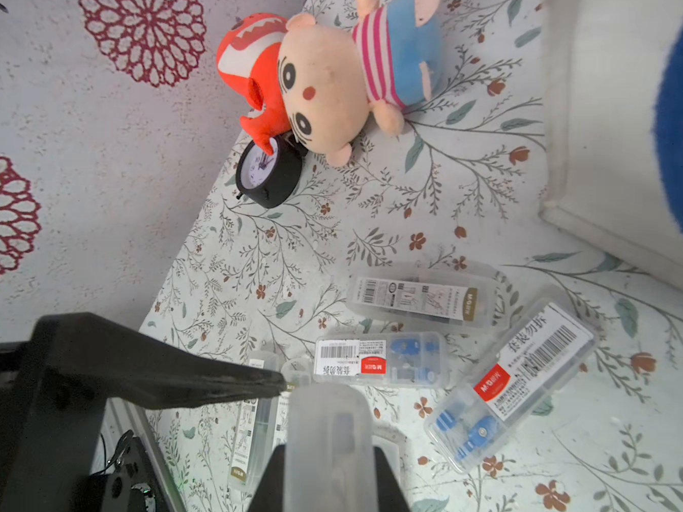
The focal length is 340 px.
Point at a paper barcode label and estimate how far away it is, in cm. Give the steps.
Position in the image: (551, 337)
Edges: (487, 403), (572, 318)
Apparent size = √((572 − 487)² + (403 − 318)²) = 120 px
Physical size ≈ 7.6 cm
Distance = focal length × physical size ÷ apparent size = 340 × 7.6 ÷ 120 = 21.5 cm
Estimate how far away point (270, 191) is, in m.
0.436
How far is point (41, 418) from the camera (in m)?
0.106
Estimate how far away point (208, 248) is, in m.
0.537
